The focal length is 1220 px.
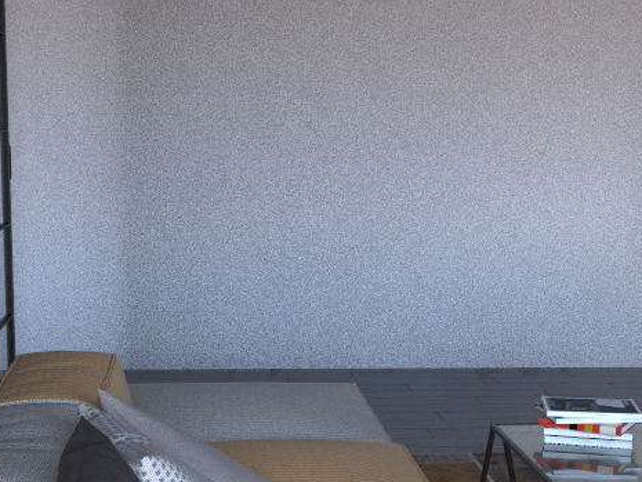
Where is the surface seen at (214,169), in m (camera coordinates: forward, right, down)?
(6.26, -0.52, -0.35)

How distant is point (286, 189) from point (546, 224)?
138 centimetres

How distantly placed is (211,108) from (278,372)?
1.36 meters

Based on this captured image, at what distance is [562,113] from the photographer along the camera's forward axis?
21.1 ft

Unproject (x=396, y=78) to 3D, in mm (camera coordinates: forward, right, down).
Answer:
(6314, 390, -822)

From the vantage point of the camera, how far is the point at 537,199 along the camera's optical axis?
254 inches

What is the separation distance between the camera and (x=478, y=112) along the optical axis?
251 inches

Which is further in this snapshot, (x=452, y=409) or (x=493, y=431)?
(x=452, y=409)

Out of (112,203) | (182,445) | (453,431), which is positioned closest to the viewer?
(182,445)

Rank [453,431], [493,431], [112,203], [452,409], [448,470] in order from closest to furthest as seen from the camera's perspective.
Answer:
[493,431] → [448,470] → [453,431] → [452,409] → [112,203]

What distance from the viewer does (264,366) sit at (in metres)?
6.39

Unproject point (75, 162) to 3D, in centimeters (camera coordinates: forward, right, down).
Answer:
(619, -119, -37)

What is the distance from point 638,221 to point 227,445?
3829mm

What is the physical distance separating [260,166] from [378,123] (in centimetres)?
64

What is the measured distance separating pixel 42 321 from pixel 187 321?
70cm

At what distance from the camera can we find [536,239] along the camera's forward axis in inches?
255

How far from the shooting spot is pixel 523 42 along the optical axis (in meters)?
6.36

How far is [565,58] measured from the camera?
21.0 feet

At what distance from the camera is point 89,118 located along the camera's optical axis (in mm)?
6178

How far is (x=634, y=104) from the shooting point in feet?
21.2

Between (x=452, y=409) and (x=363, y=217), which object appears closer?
(x=452, y=409)

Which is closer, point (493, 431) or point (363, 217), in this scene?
point (493, 431)

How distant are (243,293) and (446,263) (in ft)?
3.50
